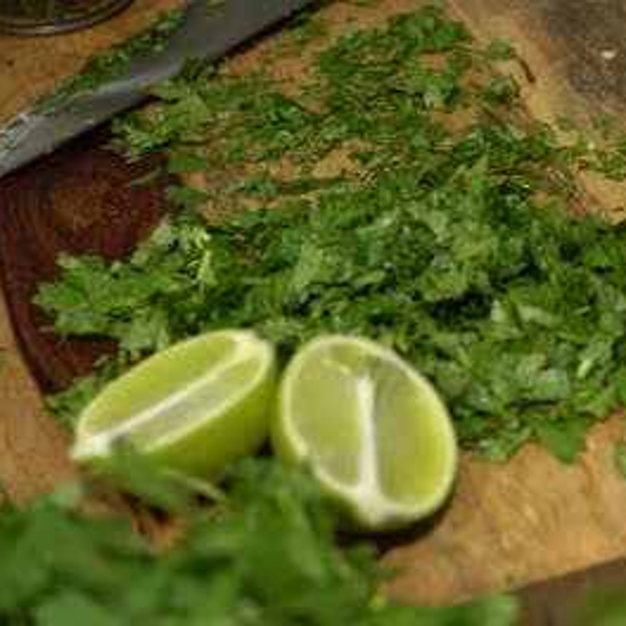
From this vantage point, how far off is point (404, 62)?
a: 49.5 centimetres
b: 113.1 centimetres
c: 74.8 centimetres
c: 74.8 centimetres
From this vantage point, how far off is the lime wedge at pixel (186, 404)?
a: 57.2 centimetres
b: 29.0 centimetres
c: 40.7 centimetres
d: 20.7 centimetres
a: 57.2 centimetres
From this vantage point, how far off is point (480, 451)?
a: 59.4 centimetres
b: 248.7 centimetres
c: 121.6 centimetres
a: 59.4 centimetres
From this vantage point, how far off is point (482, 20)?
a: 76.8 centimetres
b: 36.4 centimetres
a: 76.8 centimetres
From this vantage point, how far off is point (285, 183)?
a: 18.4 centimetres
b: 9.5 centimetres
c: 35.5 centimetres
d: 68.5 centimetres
d: 68.5 centimetres
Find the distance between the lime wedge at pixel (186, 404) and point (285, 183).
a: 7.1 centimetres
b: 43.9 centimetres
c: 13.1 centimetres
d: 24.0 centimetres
c: 13.1 centimetres
